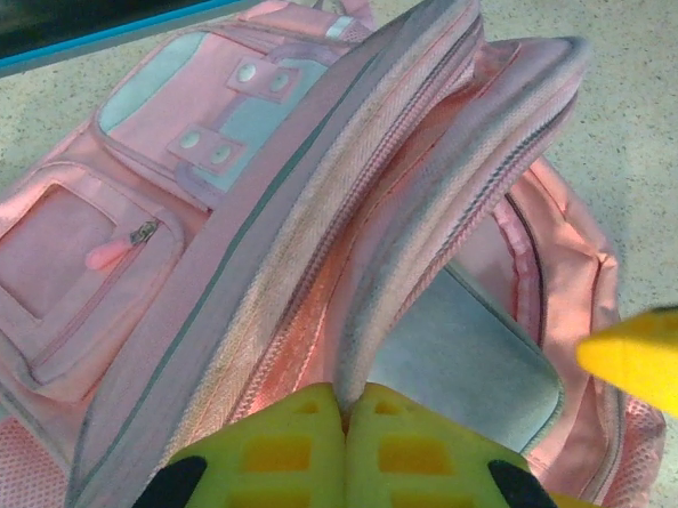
Operator: How much is the distance from the spot at x=506, y=131 to the spot at x=632, y=118 in inches? A rough figure will do. Use a full sentence.
Robot: The spot at x=506, y=131 and the spot at x=632, y=118 are 15 in apart.
Operator: Can you tell how far the spot at x=663, y=203 is from the camera in inches? A rough figure will do. Use a full sentence.
Robot: The spot at x=663, y=203 appears at a camera distance of 14 in.
Operator: What is the Euclidean distance between the spot at x=583, y=98 and the spot at x=69, y=102 in inches? A rough figure will do. Use a full sentence.
Robot: Measured in 3D, the distance from the spot at x=583, y=98 to the spot at x=69, y=102 is 18 in.
Operator: Identify the one closer to the camera: the spot at x=583, y=171 or the spot at x=506, y=131. Use a full sentence.
Robot: Looking at the spot at x=583, y=171 and the spot at x=506, y=131, what sits nearer the lens is the spot at x=506, y=131.
Operator: For this image, determine the depth of the spot at x=632, y=118. (Unit: inches) A rough figure will do. Use a full sentence.
Robot: The camera sees the spot at x=632, y=118 at a depth of 16 in.
Operator: What depth does the camera see the spot at x=69, y=102 at in inches? A rough figure will do. Use a full sentence.
Robot: The picture puts the spot at x=69, y=102 at a depth of 16 in.
Operator: distance from camera to the spot at x=629, y=43 in inches? A rough figure will do. Use a full sentence.
Robot: The estimated depth of the spot at x=629, y=43 from the camera is 17 in.
